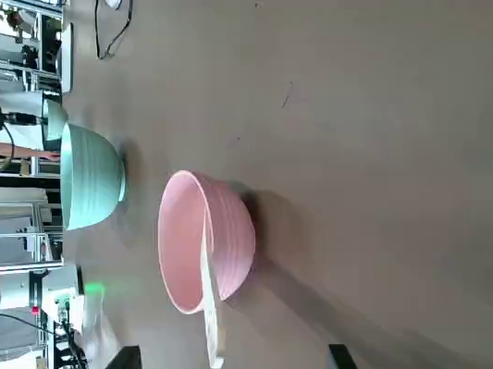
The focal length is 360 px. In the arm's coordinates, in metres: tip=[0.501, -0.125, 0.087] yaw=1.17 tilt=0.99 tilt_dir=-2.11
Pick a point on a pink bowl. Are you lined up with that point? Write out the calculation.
Pink bowl: at (192, 193)
Spot straight below the gripper: (376, 317)
Offset right in the picture ≈ -0.176 m
Offset up in the picture ≈ 0.083 m
Picture right, in the arm's axes = (cos(yaw), sin(yaw)) = (cos(1.17), sin(1.17)) = (0.390, 0.921)
Picture up, in the arm's axes = (-sin(yaw), cos(yaw)) = (-0.921, 0.390)
Move = offset right × picture right + offset up × picture up = -0.176 × (0.390, 0.921) + 0.083 × (-0.921, 0.390) = (-0.145, -0.130) m
Goal = tip + move = (0.501, -0.125) + (-0.145, -0.130) = (0.356, -0.255) m
Length of the move = √((-0.145)² + (-0.130)²) = 0.195 m
Lined up (within 0.02 m)? 0.195 ≥ 0.02, so no
